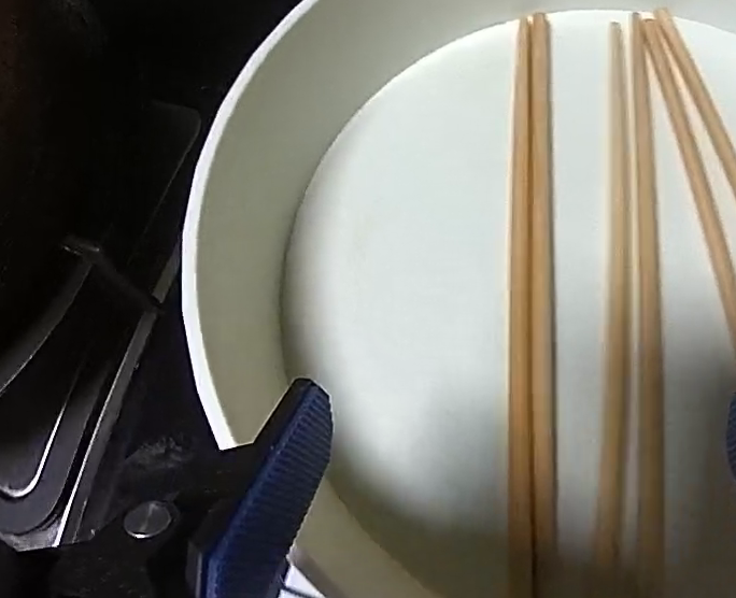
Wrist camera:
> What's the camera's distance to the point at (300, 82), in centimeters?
22.2
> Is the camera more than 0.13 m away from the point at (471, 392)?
Yep
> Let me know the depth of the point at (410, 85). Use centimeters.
25.9
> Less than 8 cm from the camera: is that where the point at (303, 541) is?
Nope
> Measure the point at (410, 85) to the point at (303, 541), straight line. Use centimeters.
18.4
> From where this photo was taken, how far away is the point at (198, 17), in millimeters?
340
